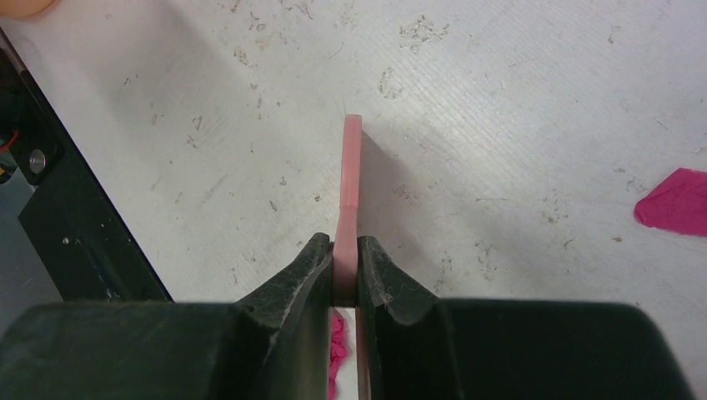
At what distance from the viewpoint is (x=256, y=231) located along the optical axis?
13.24 inches

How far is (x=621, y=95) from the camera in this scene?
0.235 m

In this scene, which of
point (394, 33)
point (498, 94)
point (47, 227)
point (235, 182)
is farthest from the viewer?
point (47, 227)

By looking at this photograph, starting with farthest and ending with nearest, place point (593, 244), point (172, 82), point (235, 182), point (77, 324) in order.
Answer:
point (172, 82), point (235, 182), point (593, 244), point (77, 324)

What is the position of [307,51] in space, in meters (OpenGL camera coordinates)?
(-0.038, 0.131, -0.318)

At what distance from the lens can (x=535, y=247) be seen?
0.253 m

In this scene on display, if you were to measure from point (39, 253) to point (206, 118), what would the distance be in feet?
0.989

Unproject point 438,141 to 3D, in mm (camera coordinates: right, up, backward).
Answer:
(67, 45, -278)

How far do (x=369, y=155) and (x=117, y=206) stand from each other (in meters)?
0.299

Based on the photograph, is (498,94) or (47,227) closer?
(498,94)

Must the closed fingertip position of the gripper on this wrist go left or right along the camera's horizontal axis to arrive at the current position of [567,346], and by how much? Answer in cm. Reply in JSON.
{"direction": "right", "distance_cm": 2.1}

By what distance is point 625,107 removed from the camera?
0.234m

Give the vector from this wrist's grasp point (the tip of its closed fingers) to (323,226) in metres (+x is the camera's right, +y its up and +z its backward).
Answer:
(-0.021, -0.005, -0.163)

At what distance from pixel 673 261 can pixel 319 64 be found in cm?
29.2

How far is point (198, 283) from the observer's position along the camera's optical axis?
361 mm

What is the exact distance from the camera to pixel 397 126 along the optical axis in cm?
28.9

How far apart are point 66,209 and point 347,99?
374mm

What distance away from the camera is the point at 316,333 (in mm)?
84

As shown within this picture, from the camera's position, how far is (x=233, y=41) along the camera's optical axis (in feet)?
1.137

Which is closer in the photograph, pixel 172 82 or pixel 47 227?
pixel 172 82

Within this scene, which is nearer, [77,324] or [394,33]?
[77,324]

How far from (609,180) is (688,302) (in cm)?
8.7

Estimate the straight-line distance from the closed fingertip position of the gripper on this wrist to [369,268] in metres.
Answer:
0.047

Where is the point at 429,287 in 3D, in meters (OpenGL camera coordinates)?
(0.061, -0.068, -0.279)

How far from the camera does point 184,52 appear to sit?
36.8cm

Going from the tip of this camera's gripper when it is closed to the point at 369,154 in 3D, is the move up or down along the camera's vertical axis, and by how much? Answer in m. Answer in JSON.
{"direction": "up", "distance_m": 0.055}

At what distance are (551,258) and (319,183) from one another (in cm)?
18.6
